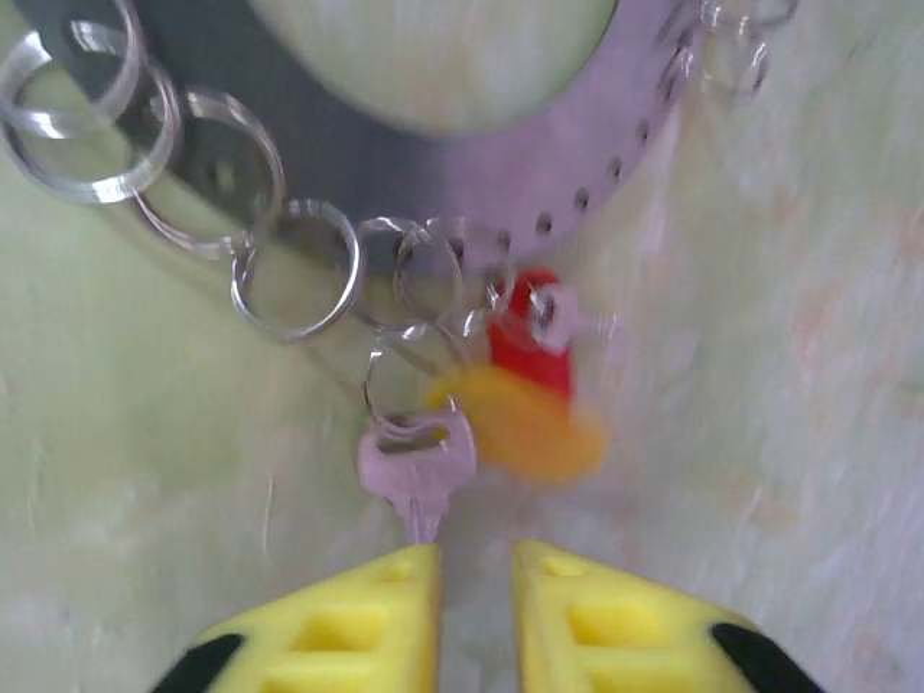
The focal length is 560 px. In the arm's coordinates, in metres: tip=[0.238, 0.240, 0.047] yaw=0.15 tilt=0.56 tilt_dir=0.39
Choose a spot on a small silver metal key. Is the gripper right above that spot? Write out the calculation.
Small silver metal key: at (416, 467)
Where the gripper would land: (394, 481)
Error right in the image ≈ 0.004 m
Error up in the image ≈ 0.002 m
Image right, in the arm's axes = (cos(yaw), sin(yaw)) = (cos(0.15), sin(0.15)) = (0.989, 0.149)
Image up, in the arm's axes = (-sin(yaw), cos(yaw)) = (-0.149, 0.989)
Move = error right · image right + error up · image up = 0.004 · (0.989, 0.149) + 0.002 · (-0.149, 0.989) = (0.004, 0.003) m
New position = tip + move = (0.238, 0.240) + (0.004, 0.003) = (0.242, 0.243) m
Length of the move = √(0.004² + 0.003²) = 0.005 m
Lined up (within 0.02 m)? 0.005 < 0.02, so yes
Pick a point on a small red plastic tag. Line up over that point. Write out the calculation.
Small red plastic tag: at (529, 340)
Where the gripper would land: (394, 481)
Error right in the image ≈ 0.037 m
Error up in the image ≈ 0.024 m
Image right, in the arm's axes = (cos(yaw), sin(yaw)) = (cos(0.15), sin(0.15)) = (0.989, 0.149)
Image up, in the arm's axes = (-sin(yaw), cos(yaw)) = (-0.149, 0.989)
Move = error right · image right + error up · image up = 0.037 · (0.989, 0.149) + 0.024 · (-0.149, 0.989) = (0.033, 0.029) m
New position = tip + move = (0.238, 0.240) + (0.033, 0.029) = (0.271, 0.269) m
Length of the move = √(0.033² + 0.029²) = 0.044 m
Lined up before the move (within 0.02 m)? 0.044 ≥ 0.02, so no
